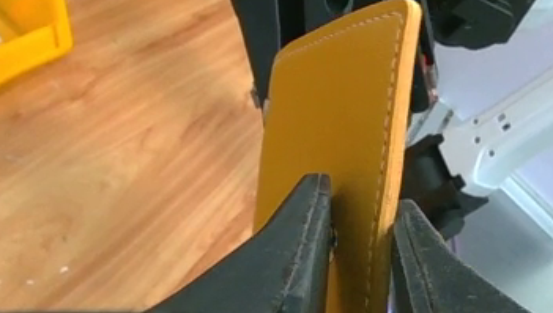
- the surface at column 70, row 282 distance from viewpoint: 53.2 centimeters
- less depth (the surface at column 287, row 225 vs the surface at column 432, row 187): The surface at column 287, row 225
- distance from camera to the surface at column 522, row 8: 35.2 centimeters
- the surface at column 208, row 238 depth: 61.8 centimeters
- measured depth of the surface at column 60, row 283: 52.7 centimeters
- the surface at column 522, row 8 / the surface at column 43, row 186 distance: 39.2 centimeters
